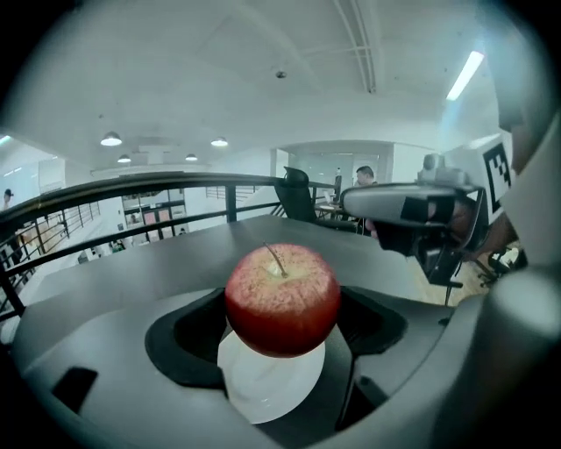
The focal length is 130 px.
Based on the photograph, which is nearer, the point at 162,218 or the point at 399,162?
the point at 399,162

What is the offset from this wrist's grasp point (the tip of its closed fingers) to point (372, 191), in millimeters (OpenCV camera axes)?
(74, -82, -7)

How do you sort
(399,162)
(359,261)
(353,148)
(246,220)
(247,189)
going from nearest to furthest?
(359,261) → (246,220) → (399,162) → (353,148) → (247,189)

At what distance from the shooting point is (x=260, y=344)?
65mm

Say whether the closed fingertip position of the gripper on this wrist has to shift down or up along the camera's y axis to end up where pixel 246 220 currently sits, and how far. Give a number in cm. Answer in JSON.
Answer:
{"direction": "up", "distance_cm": 7.2}

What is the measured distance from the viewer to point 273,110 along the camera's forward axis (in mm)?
3309

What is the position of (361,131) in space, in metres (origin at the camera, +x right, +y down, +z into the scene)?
(1.855, -2.138, 2.411)

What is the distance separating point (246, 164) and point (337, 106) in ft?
11.879

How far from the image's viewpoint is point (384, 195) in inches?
3.80

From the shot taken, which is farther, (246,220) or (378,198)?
(246,220)

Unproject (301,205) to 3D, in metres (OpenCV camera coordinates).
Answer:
(0.177, -0.159, 1.154)

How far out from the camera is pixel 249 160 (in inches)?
183.90

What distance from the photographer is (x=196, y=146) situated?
5175mm

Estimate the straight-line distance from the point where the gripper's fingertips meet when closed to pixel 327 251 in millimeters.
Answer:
377

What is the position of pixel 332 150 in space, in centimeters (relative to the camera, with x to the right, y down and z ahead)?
(185.0, -263.5, 423.0)

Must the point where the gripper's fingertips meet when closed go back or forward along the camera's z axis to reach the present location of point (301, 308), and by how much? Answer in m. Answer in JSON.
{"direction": "back", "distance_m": 0.044}

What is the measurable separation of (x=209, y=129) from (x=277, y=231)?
5703 mm

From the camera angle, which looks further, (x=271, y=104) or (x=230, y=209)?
(x=271, y=104)

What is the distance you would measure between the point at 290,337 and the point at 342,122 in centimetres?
384.3

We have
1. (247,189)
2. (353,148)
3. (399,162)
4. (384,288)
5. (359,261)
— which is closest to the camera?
(384,288)

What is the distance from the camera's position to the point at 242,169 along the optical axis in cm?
498.1

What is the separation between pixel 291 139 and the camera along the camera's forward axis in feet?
11.195

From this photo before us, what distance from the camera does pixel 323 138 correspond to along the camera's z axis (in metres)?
2.951

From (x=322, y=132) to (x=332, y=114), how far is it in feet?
1.793

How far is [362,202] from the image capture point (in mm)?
110

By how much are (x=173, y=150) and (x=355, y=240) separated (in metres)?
6.973
